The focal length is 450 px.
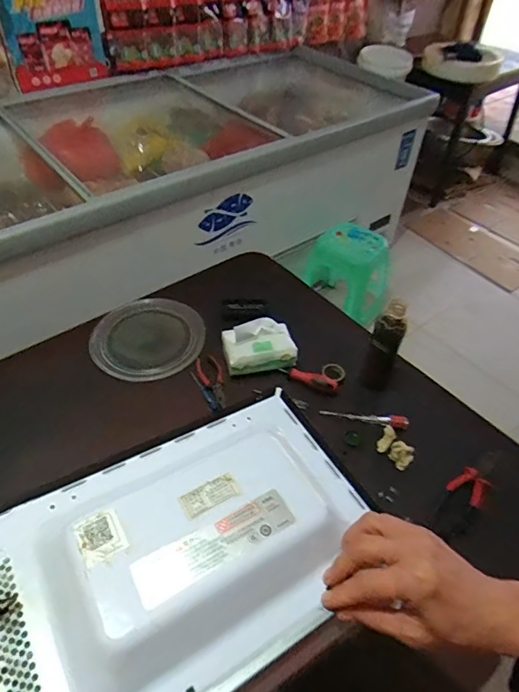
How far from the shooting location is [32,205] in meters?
1.91

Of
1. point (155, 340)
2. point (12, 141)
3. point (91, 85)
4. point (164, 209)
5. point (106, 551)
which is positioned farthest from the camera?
point (91, 85)

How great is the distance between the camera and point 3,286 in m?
1.37

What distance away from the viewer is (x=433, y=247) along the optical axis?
2638 millimetres

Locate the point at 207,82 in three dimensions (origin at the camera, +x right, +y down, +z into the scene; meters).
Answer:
(-0.255, -1.280, 2.167)

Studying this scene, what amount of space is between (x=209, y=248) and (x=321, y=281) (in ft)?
2.49

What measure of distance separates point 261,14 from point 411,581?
9.138ft

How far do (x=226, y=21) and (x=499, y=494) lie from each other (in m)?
2.49

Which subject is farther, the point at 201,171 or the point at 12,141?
the point at 12,141

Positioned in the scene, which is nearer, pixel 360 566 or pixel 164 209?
pixel 360 566

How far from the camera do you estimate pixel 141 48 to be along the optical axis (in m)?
2.07

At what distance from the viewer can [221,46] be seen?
2.30 meters

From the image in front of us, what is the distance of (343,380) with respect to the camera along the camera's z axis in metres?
0.90

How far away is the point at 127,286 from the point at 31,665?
1.33 m

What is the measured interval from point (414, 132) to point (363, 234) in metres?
0.69

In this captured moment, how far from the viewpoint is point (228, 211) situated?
5.297 feet

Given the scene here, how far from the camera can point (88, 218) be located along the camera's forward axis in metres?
1.40

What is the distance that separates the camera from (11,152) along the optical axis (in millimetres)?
1853

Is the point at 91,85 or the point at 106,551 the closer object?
the point at 106,551

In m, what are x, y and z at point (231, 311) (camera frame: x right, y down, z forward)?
(-0.065, -0.080, 1.034)

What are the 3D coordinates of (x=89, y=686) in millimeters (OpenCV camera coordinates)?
(-127, 255, 333)

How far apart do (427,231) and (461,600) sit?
2.60m

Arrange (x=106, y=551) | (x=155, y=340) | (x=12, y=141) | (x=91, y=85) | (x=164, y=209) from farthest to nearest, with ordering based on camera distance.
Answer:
(x=91, y=85)
(x=12, y=141)
(x=164, y=209)
(x=155, y=340)
(x=106, y=551)
